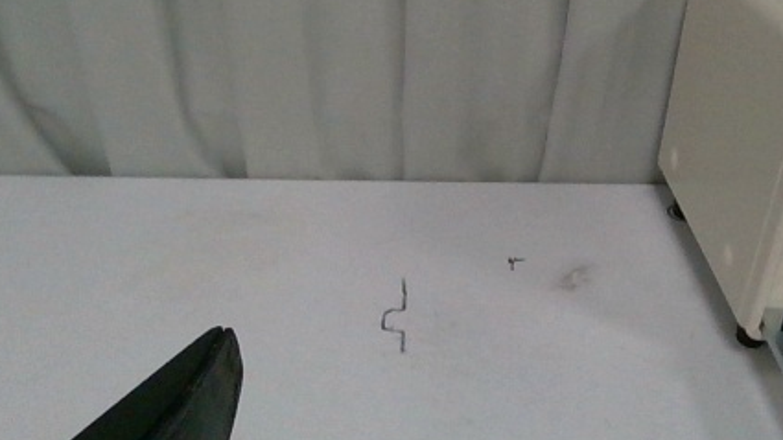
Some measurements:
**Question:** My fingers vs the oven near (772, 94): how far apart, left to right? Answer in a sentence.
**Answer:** My estimate is 15.9 cm to the right.

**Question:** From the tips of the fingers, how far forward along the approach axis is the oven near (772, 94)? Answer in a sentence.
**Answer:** That'd be 28.2 cm.

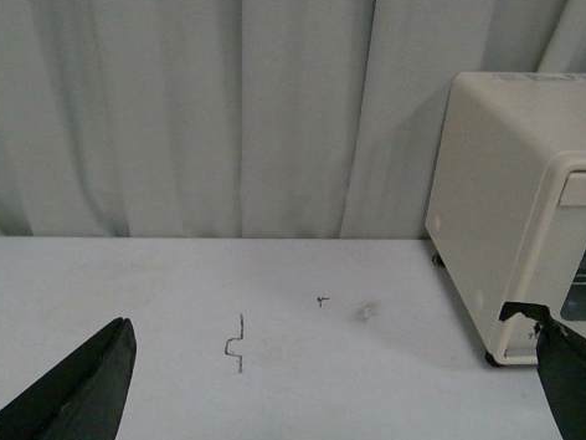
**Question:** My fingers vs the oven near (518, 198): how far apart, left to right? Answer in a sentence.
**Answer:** My estimate is 16.1 cm to the right.

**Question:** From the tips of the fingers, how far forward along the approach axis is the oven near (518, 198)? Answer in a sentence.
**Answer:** That'd be 23.5 cm.

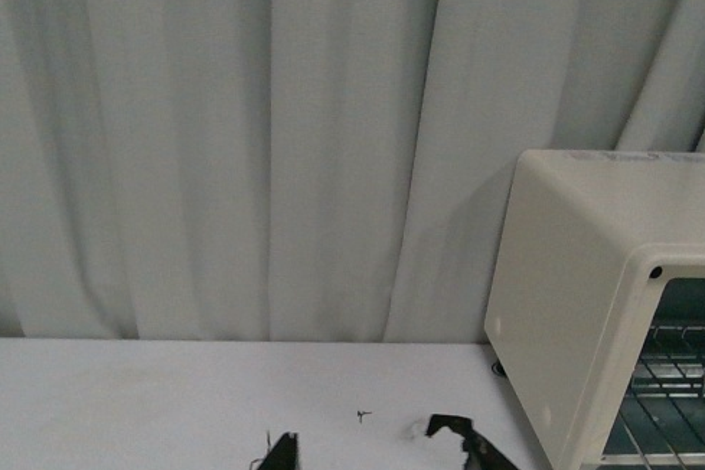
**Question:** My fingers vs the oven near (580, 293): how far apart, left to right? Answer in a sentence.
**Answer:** My estimate is 15.9 cm to the right.

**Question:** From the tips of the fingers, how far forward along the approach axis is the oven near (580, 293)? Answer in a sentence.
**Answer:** That'd be 24.9 cm.

